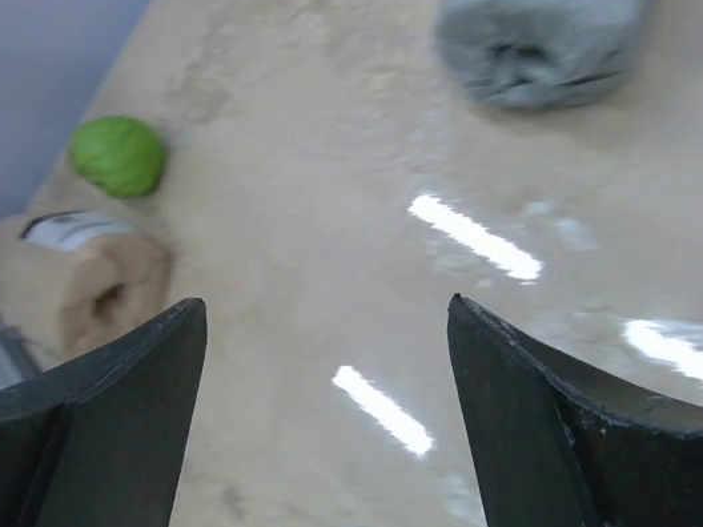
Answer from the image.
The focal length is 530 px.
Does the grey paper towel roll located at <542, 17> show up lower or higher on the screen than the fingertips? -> Higher.
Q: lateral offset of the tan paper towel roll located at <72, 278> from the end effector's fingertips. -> Left: 17.8 cm.
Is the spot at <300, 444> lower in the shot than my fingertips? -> Yes.
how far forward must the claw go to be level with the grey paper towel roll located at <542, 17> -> 15.6 cm.
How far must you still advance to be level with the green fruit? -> 25.0 cm.
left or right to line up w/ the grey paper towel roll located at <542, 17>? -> Right.
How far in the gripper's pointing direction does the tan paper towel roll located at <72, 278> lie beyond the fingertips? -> 13.2 cm.
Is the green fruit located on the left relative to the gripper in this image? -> Yes.
